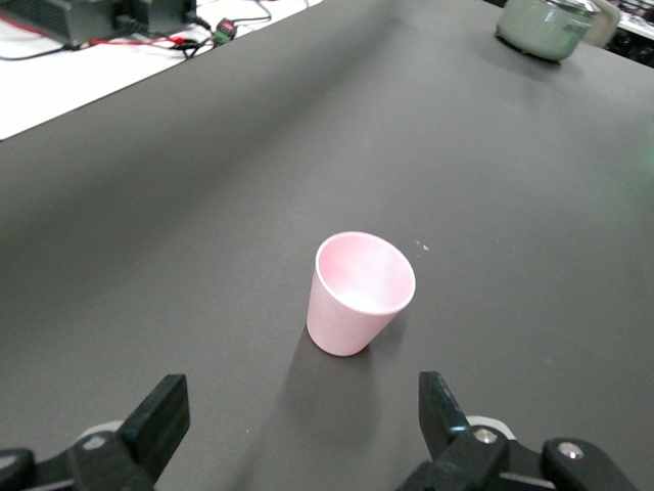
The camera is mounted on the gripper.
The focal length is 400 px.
Check whether the cup near (360, 294) lies right of the TCP.
Yep

I want to know how far the cup near (360, 294) is from the camera. Report lengths in cm. No need to be exact. Say it as you would aloud.
Thirty-three centimetres

